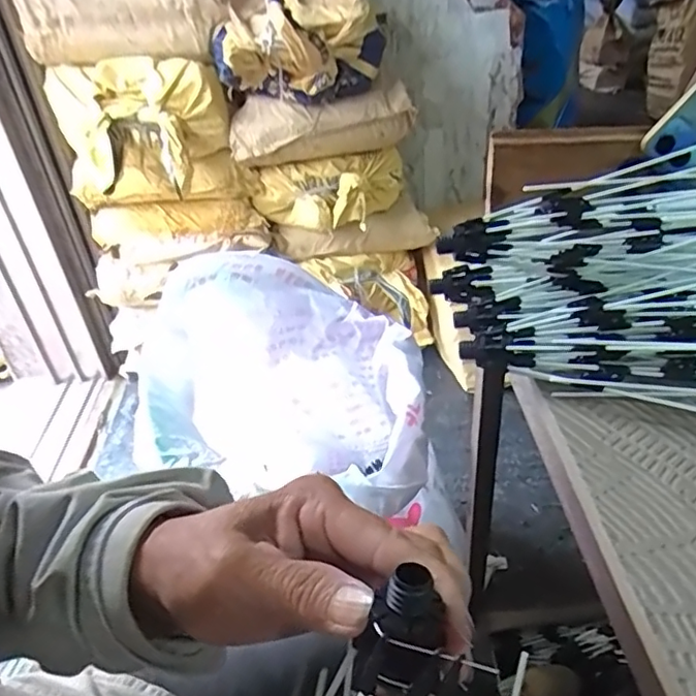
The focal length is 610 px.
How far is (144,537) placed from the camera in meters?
0.250

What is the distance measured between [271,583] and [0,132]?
164.6 cm

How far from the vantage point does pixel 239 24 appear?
4.939 feet

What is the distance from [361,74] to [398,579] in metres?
1.572

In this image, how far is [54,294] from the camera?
70.61 inches

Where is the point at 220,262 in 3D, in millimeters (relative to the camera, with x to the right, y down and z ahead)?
(-167, -110, 867)

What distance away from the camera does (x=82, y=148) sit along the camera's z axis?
62.49 inches

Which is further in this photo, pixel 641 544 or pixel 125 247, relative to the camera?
pixel 125 247

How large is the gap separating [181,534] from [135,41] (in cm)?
152.7

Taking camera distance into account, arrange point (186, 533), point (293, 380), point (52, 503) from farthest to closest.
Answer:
point (293, 380)
point (52, 503)
point (186, 533)

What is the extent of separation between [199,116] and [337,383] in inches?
32.29

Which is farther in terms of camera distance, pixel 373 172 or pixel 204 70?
pixel 373 172

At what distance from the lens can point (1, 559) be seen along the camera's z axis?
274 mm

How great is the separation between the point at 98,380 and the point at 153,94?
2.761ft

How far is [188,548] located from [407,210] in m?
1.671

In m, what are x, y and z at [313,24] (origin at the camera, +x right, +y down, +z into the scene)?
(-0.068, -0.725, 1.487)

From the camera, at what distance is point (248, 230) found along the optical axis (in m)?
1.724

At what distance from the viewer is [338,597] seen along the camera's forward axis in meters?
0.193

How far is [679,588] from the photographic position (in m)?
0.267

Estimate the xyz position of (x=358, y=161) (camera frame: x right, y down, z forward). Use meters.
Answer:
(0.038, -0.489, 1.695)

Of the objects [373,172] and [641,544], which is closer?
[641,544]

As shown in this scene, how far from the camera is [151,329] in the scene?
1.796 metres

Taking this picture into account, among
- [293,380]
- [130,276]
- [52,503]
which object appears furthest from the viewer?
[130,276]
